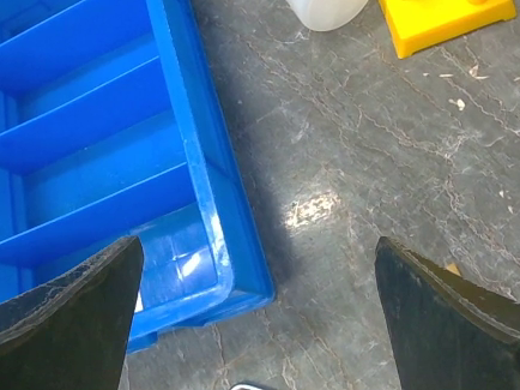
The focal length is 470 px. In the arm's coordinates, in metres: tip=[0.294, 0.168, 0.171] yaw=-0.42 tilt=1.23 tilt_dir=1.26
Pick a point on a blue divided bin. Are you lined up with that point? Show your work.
Blue divided bin: at (76, 130)
Where the gripper would land if it went straight down: (332, 304)
Offset right in the image ≈ -0.185 m
Offset up in the image ≈ 0.134 m
Image right, in the arm's axes = (cos(yaw), sin(yaw)) = (cos(-0.42), sin(-0.42)) = (0.913, -0.408)
Image up, in the arm's axes = (-sin(yaw), cos(yaw)) = (0.408, 0.913)
Move = offset right × image right + offset up × image up = -0.185 × (0.913, -0.408) + 0.134 × (0.408, 0.913) = (-0.114, 0.198) m
Target = tip + move = (0.294, 0.168) + (-0.114, 0.198) = (0.180, 0.366) m
Distance to move = √((-0.114)² + 0.198²) = 0.228 m
Lined up (within 0.02 m)? 0.228 ≥ 0.02, so no
